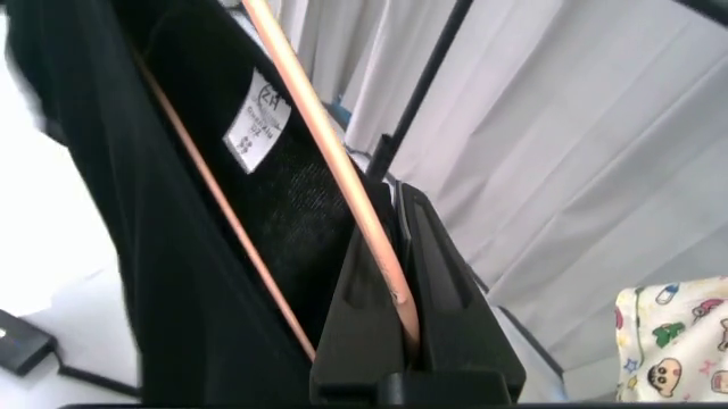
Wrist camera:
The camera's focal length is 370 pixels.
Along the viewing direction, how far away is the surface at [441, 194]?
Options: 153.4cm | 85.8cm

153.4cm

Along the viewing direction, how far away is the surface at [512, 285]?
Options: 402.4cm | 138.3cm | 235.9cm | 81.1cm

138.3cm

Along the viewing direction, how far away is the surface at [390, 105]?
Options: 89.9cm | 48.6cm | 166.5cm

166.5cm

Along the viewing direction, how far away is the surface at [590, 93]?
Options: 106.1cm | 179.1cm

106.1cm

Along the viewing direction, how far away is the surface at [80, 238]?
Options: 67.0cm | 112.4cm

112.4cm

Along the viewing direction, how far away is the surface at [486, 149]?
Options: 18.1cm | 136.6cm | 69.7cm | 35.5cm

136.6cm

